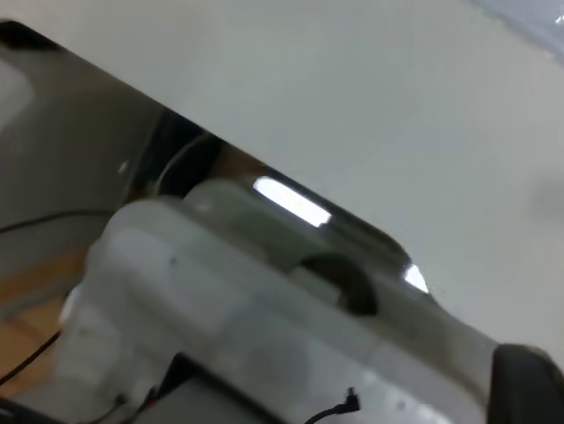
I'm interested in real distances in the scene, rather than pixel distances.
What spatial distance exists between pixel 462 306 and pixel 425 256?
0.04 meters

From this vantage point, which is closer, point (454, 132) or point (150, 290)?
point (454, 132)

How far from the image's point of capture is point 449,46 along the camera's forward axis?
1.441 feet

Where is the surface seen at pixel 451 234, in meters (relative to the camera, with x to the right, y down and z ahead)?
(0.104, 0.014, 0.462)

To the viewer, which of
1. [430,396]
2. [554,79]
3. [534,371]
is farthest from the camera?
[430,396]

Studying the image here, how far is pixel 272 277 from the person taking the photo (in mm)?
666

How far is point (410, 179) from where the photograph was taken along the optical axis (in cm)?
46.5

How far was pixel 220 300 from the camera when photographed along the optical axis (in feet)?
2.24

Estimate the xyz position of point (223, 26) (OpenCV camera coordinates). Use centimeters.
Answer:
(-3.8, -12.2, 49.5)

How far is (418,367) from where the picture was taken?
0.63 m

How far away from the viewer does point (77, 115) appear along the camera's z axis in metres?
0.89

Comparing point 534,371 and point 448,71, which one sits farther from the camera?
point 448,71

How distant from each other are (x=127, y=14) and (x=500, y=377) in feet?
1.50

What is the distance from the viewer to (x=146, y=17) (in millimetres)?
515

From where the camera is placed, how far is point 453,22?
43.5 centimetres

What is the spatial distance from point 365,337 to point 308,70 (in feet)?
0.87

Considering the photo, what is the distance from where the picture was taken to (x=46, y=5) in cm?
54.5

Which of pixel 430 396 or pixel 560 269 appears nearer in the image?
pixel 560 269

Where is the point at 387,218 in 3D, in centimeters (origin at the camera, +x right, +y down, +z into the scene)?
(6.7, 0.4, 47.6)

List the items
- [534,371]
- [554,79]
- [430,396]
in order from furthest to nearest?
[430,396], [554,79], [534,371]

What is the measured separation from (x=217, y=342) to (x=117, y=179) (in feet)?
1.54

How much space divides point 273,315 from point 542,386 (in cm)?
56.2
